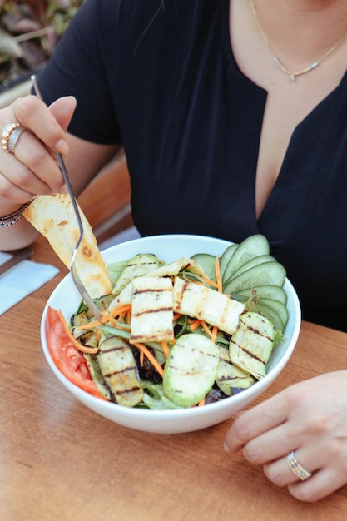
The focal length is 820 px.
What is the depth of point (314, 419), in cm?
58.9
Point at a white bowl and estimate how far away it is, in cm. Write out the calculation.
Pixel: (171, 417)
Edge pixels: (58, 287), (263, 389)
Apparent span = sqrt((263 - 58)^2 + (389 - 287)^2) = 229 px
Actual span: about 17.0 cm
Distance from the camera = focal length * actual span / apparent span = 820 * 17.0 / 229 = 60.9 cm
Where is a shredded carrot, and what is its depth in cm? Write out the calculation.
Pixel: (74, 339)
Edge pixels: (58, 310), (90, 354)
Apparent span = sqrt((90 - 58)^2 + (354 - 310)^2) = 54 px
Actual span: about 4.3 cm
Distance from the camera = focal length * actual span / apparent span = 820 * 4.3 / 54 = 65.3 cm
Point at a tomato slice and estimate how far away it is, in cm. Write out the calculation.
Pixel: (68, 354)
Edge pixels: (47, 309), (102, 399)
Apparent span = sqrt((102 - 47)^2 + (399 - 309)^2) = 105 px
Actual span: about 8.3 cm
Distance from the camera = focal length * actual span / apparent span = 820 * 8.3 / 105 = 64.8 cm
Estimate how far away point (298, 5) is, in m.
0.793
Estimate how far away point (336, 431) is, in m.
0.592
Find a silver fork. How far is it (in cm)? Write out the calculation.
Pixel: (79, 222)
Edge pixels: (34, 74), (99, 320)
Apparent span = sqrt((99 - 34)^2 + (320 - 74)^2) = 254 px
Actual span: about 20.4 cm
Distance from the camera = focal length * actual span / apparent span = 820 * 20.4 / 254 = 65.9 cm
